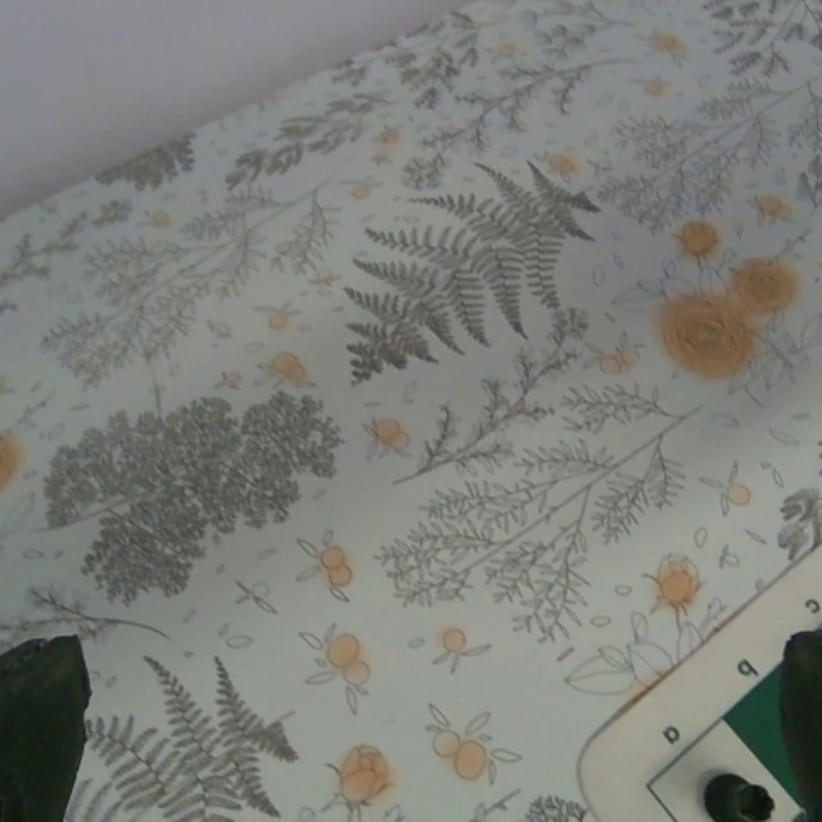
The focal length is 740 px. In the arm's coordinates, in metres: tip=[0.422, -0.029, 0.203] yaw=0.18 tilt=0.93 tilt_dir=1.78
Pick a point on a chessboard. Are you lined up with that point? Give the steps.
Chessboard: pixel (697, 732)
Going straight down, the gripper lands at: (455, 762)
Gap right in the image: about 0.087 m
Gap up in the image: about 0.009 m
Image right, in the arm's axes = (cos(yaw), sin(yaw)) = (cos(0.18), sin(0.18)) = (0.984, 0.179)
Image up, in the arm's axes = (-sin(yaw), cos(yaw)) = (-0.179, 0.984)
Move = gap right * image right + gap up * image up = 0.087 * (0.984, 0.179) + 0.009 * (-0.179, 0.984) = (0.084, 0.024) m
Goal = tip + move = (0.422, -0.029) + (0.084, 0.024) = (0.506, -0.005) m
Distance to move = sqrt(0.084^2 + 0.024^2) = 0.087 m
Lined up (within 0.02 m)? 0.087 >= 0.02, so no
